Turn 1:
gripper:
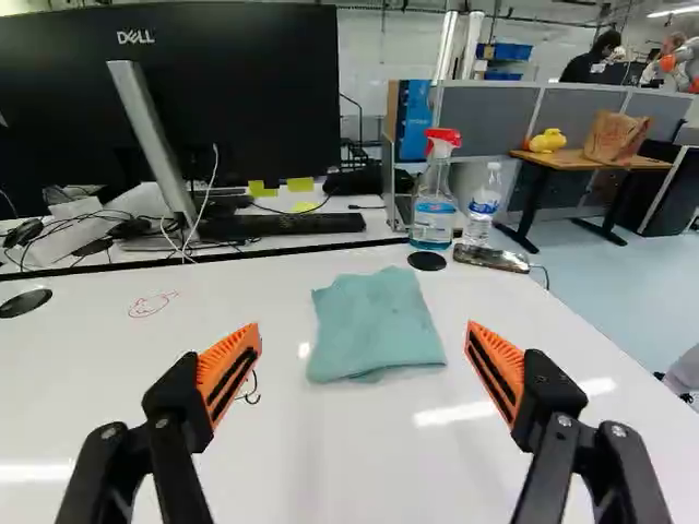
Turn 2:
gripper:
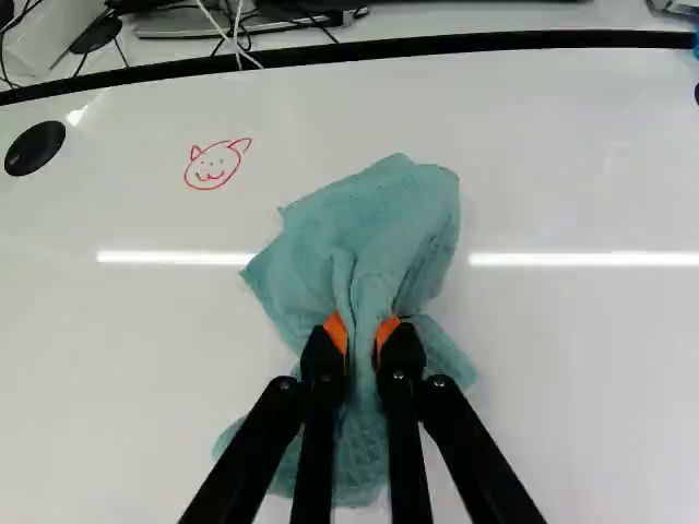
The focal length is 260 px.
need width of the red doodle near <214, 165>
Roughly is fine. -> Side to side, the width of the red doodle near <214, 165> is about 6 cm.
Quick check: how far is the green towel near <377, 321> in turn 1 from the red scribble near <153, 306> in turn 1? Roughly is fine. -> The vector from the green towel near <377, 321> in turn 1 to the red scribble near <153, 306> in turn 1 has a length of 42 cm.
